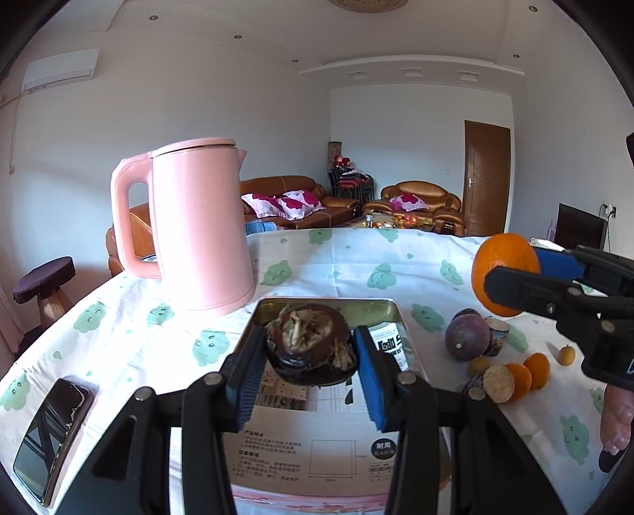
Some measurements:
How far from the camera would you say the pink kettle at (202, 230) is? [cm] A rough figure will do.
27cm.

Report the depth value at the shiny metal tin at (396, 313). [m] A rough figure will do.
0.23m.

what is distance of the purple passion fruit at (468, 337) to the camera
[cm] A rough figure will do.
19cm.

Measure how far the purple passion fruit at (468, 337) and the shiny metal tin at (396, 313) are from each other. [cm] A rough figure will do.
8cm.

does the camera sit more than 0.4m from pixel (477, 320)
Nope.

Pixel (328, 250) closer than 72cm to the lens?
Yep.

